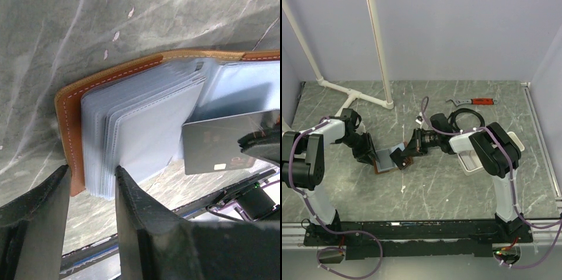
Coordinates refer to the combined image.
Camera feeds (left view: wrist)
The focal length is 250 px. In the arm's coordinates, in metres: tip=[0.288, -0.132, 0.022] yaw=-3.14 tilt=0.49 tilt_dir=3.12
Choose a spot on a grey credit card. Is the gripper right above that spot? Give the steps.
Grey credit card: pixel (215, 146)
Where the gripper would land: (92, 171)
Offset right in the picture ≈ 0.090 m
Offset up in the picture ≈ -0.015 m, after correcting for the viewing angle (in raw pixels, the point is above the landing spot)
Picture right, in the arm's axes = (cos(yaw), sin(yaw)) = (cos(-3.14), sin(-3.14)) = (-1.000, -0.002)
Picture up, in the arm's axes = (-sin(yaw), cos(yaw)) = (0.002, -1.000)
Move = offset right * picture right + offset up * picture up = 0.090 * (-1.000, -0.002) + (-0.015) * (0.002, -1.000) = (-0.090, 0.015) m
New position = tip + move = (0.288, -0.132) + (-0.090, 0.015) = (0.198, -0.117) m
Length of the move = sqrt((-0.090)^2 + 0.015^2) = 0.091 m
Lined up (within 0.02 m)? 0.091 >= 0.02, so no
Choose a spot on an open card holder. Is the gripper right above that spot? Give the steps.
Open card holder: pixel (68, 111)
Where the gripper would land: (92, 171)
Offset right in the picture ≈ -0.007 m
Offset up in the picture ≈ 0.042 m
Picture right, in the arm's axes = (cos(yaw), sin(yaw)) = (cos(-3.14), sin(-3.14)) = (-1.000, -0.002)
Picture up, in the arm's axes = (-sin(yaw), cos(yaw)) = (0.002, -1.000)
Move = offset right * picture right + offset up * picture up = -0.007 * (-1.000, -0.002) + 0.042 * (0.002, -1.000) = (0.007, -0.042) m
New position = tip + move = (0.288, -0.132) + (0.007, -0.042) = (0.295, -0.174) m
Length of the move = sqrt(0.007^2 + (-0.042)^2) = 0.043 m
Lined up (within 0.02 m)? 0.043 >= 0.02, so no
